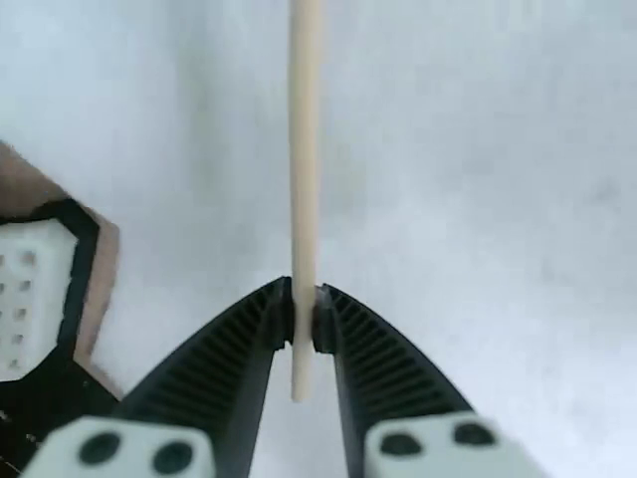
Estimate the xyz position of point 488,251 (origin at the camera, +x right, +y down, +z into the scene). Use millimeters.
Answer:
(62, 7, 161)

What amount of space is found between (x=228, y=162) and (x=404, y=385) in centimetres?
9.8

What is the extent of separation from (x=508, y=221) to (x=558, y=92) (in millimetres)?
44

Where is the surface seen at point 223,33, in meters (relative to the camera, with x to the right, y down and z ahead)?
(-0.028, -0.063, 0.144)

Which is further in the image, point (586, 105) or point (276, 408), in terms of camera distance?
point (276, 408)

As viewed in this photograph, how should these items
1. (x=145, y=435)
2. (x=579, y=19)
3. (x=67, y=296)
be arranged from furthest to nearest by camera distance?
(x=67, y=296) → (x=579, y=19) → (x=145, y=435)

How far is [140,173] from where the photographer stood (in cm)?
16.0

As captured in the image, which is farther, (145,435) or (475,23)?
(475,23)

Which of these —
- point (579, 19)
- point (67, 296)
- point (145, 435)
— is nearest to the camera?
point (145, 435)

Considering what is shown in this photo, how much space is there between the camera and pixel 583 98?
14.3 centimetres

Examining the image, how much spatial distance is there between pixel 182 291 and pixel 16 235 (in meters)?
0.06

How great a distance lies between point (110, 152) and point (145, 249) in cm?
3.7

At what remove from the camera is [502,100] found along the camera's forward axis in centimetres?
14.3

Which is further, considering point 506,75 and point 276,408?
point 276,408

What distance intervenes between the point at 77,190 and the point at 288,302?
0.09 metres

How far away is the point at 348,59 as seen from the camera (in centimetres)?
14.4

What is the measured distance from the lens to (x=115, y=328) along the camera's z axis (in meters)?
0.18

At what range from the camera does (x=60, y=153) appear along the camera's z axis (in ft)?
0.53

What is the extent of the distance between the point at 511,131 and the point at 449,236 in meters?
0.04

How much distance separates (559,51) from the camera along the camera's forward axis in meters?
0.14

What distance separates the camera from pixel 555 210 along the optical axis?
156 mm

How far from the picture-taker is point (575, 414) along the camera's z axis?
18.6 cm

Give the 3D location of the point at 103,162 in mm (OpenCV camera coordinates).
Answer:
(-74, -24, 160)
